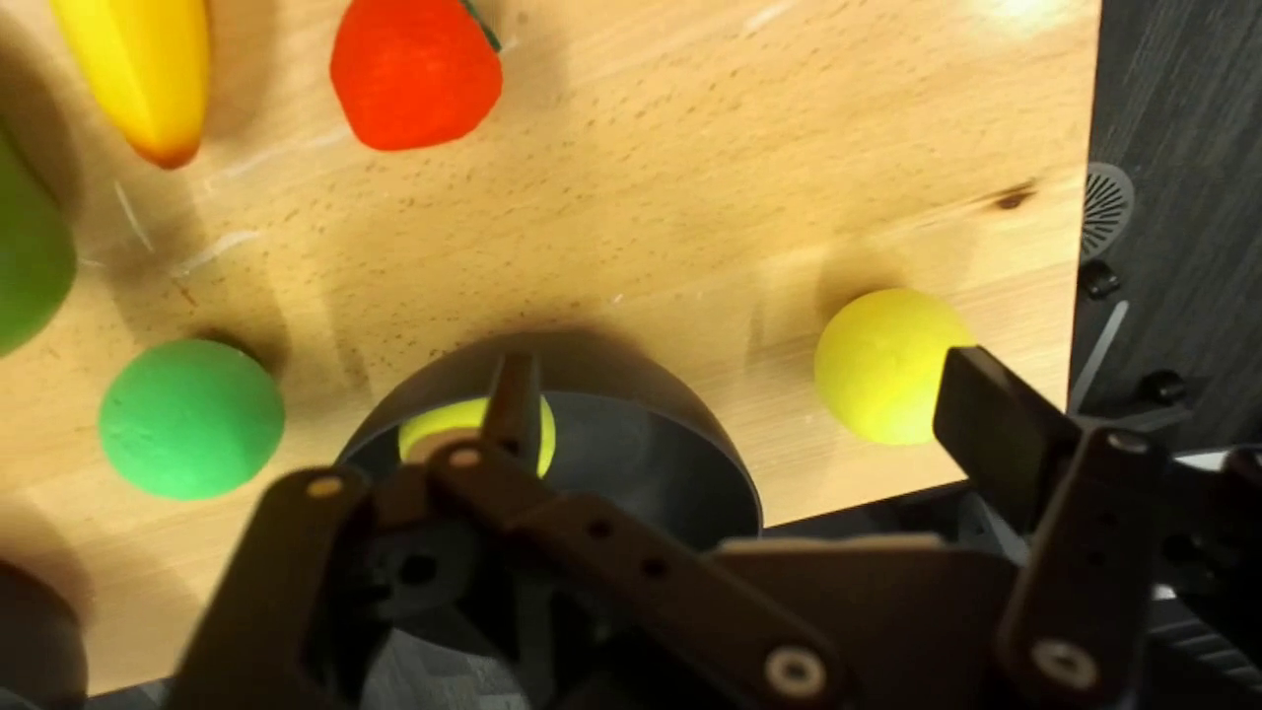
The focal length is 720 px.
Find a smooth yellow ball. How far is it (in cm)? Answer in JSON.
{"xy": [875, 364], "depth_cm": 27.0}
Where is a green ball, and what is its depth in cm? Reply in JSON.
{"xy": [191, 419], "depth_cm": 26.3}
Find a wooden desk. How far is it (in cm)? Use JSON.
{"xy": [631, 226], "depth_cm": 27.0}
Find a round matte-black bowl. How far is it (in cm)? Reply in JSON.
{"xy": [641, 464], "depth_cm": 34.1}
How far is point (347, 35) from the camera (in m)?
0.20
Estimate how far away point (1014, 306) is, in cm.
29.6
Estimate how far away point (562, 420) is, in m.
0.33
